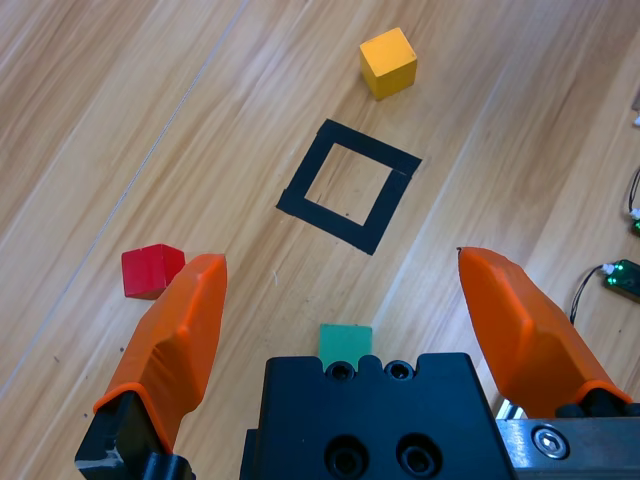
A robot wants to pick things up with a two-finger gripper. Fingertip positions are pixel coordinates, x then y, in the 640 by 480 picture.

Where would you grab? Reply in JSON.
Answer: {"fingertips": [[358, 91], [419, 60]]}

